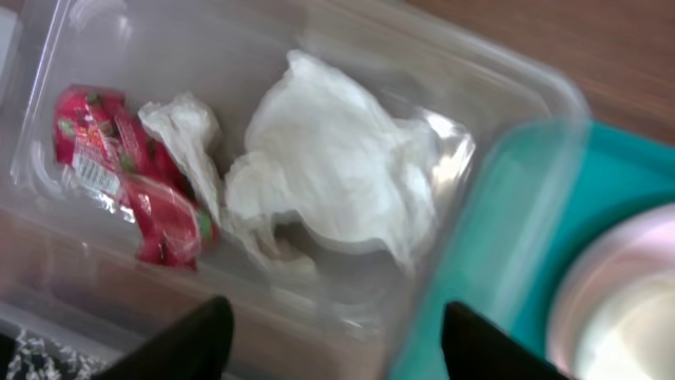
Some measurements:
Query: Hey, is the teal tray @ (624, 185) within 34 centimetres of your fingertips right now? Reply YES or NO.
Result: YES
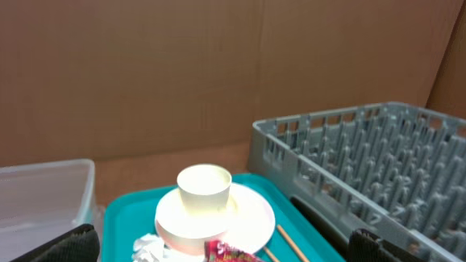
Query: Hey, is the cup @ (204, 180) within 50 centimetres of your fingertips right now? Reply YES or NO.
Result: YES
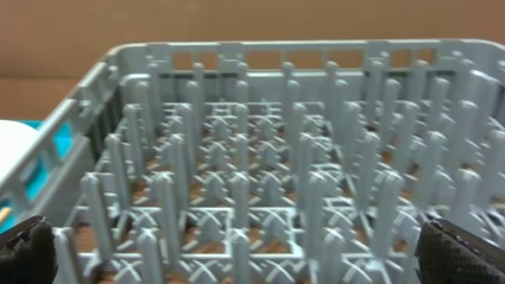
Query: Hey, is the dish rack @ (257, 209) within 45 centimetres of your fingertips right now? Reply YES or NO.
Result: YES
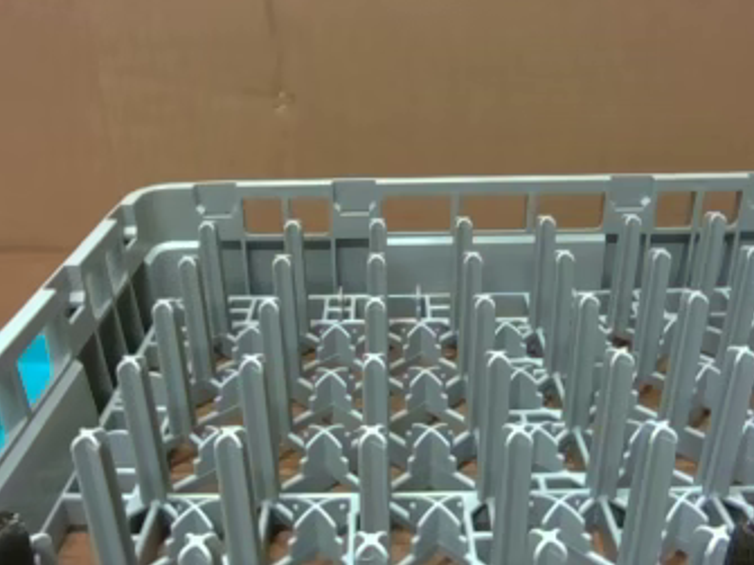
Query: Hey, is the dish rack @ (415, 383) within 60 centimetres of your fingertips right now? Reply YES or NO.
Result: YES
